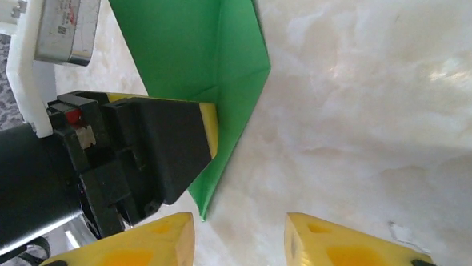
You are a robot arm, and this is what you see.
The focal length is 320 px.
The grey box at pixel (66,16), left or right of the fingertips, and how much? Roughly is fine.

Left 8 centimeters.

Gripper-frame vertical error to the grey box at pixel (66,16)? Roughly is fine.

Up 5 centimeters.

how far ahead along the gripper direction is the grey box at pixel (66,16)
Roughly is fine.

9 centimeters.

